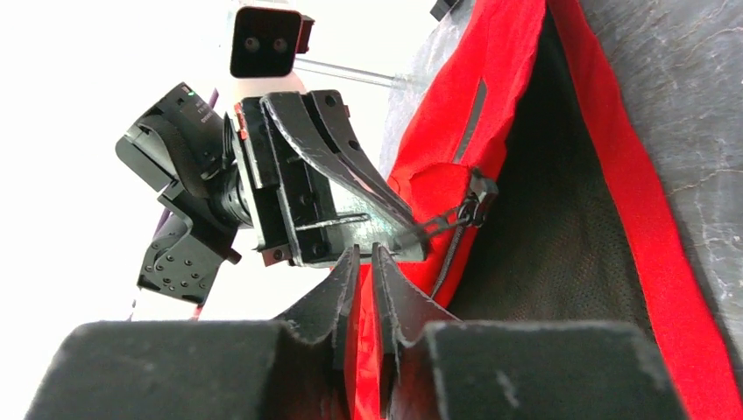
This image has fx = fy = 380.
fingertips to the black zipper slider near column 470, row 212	4.3 cm
